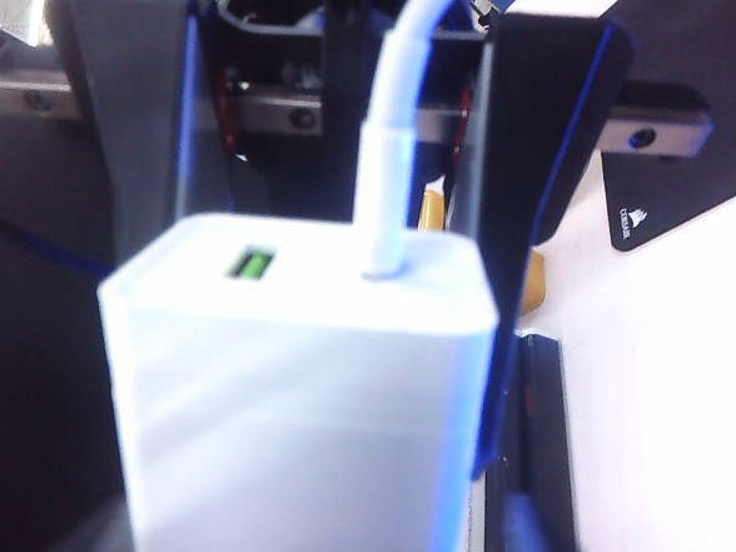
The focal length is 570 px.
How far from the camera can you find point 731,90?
40.6 cm

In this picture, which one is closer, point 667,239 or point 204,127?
point 204,127

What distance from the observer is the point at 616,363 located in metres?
0.396

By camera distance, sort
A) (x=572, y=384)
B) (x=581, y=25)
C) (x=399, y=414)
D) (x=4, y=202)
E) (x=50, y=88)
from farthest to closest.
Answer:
(x=572, y=384) → (x=4, y=202) → (x=50, y=88) → (x=581, y=25) → (x=399, y=414)

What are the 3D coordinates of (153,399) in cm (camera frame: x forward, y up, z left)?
(6.3, -1.4, 2.3)

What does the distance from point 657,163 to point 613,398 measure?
0.188 meters

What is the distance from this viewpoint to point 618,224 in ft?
1.464

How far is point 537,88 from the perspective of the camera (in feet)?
0.315

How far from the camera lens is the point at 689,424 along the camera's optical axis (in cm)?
33.2

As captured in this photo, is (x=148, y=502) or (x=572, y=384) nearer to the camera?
(x=148, y=502)

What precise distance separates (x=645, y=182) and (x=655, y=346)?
0.457 ft

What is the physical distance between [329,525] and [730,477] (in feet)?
1.032

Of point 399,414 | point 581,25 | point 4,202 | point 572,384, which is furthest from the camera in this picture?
point 572,384

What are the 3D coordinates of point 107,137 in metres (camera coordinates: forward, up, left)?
(0.095, 0.023, 0.043)

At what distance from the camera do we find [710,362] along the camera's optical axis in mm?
338

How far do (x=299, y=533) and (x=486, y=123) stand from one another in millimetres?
69

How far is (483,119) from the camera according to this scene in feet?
0.314

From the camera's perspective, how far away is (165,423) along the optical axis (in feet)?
0.210

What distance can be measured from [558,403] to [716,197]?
0.583 ft

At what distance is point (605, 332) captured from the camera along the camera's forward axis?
1.362ft

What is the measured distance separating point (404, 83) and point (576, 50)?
4.8 centimetres

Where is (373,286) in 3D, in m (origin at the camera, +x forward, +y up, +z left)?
(0.063, -0.001, -0.001)
